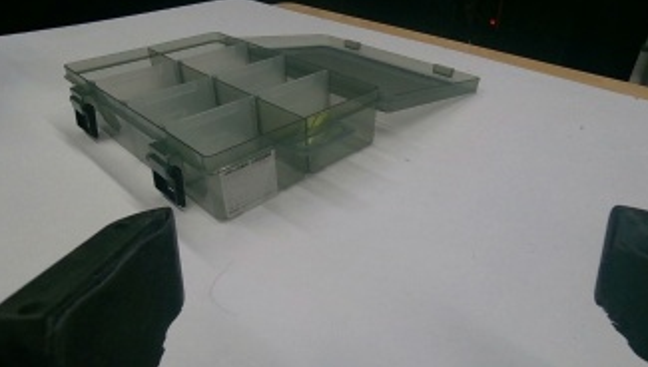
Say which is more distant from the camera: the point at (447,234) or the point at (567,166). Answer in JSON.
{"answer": "point at (567,166)"}
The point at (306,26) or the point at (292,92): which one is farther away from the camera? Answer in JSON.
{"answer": "point at (306,26)"}
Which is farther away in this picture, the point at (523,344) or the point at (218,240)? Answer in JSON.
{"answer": "point at (218,240)"}
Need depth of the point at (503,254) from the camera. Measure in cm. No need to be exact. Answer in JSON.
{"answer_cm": 21}
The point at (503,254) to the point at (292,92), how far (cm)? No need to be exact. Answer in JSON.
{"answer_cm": 17}
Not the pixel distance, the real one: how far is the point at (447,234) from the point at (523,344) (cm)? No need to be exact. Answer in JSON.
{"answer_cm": 7}
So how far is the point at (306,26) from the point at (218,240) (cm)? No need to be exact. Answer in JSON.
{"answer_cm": 42}
